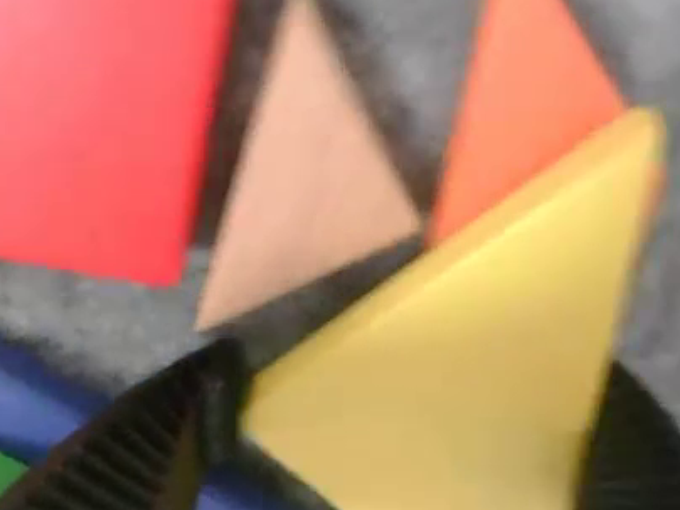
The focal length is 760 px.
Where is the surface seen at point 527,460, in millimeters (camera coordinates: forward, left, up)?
(104, -25, -27)

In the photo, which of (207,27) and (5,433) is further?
(5,433)

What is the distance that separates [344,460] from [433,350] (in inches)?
0.87

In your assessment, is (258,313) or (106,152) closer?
(106,152)

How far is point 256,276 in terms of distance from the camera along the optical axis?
0.100 meters

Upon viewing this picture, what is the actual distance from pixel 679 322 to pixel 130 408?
7.9 centimetres

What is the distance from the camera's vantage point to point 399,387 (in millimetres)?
102

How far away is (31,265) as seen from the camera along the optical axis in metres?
0.106

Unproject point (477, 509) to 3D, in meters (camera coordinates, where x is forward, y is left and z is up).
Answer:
(0.108, -0.019, -0.035)

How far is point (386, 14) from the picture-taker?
0.306ft

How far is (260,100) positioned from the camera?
0.098 meters

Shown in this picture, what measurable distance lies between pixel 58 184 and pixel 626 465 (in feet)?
0.252

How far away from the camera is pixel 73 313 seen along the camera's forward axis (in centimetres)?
11.0

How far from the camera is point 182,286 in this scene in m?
0.109

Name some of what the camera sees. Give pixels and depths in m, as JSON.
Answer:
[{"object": "yellow triangle", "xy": [458, 393], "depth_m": 0.101}]

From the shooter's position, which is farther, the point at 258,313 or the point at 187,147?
the point at 258,313

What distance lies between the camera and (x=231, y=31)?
9.4 cm
